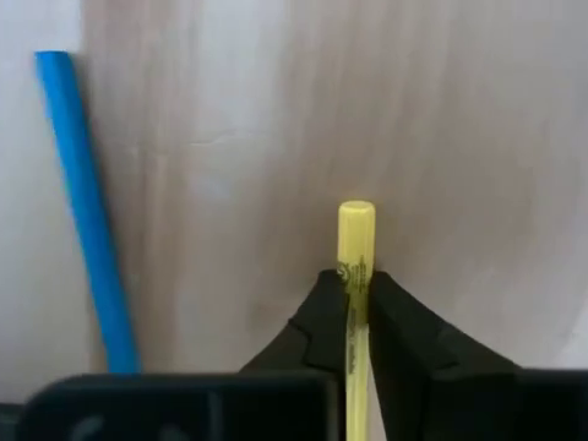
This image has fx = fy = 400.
Judging by eye, the yellow pencil located at <355, 245> is 9.7cm from the camera.
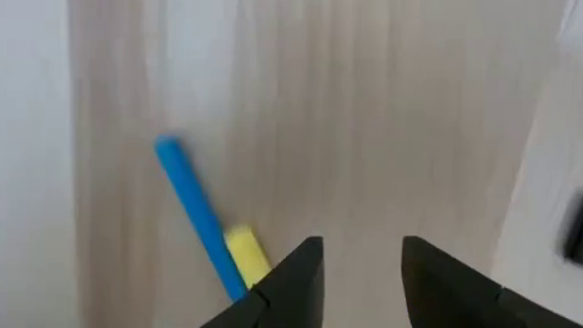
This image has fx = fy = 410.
Judging by eye, the blue stick located at <192, 212> is 12.8cm from the camera.
